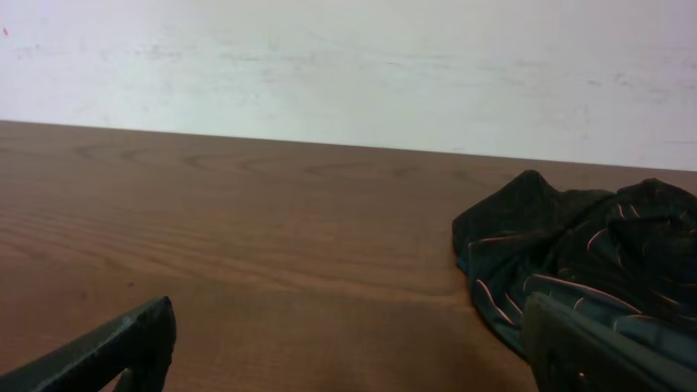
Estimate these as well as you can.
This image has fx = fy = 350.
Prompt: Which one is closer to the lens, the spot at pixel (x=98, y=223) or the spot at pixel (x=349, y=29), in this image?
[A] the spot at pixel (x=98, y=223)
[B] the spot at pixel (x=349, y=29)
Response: A

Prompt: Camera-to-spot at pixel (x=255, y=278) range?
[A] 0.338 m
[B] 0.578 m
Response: A

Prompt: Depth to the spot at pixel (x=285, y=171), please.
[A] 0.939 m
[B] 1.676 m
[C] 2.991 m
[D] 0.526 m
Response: D

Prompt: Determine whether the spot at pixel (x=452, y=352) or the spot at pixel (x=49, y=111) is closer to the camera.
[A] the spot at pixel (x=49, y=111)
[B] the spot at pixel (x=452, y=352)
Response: B

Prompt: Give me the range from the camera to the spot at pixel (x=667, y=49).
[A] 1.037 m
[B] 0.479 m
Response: B

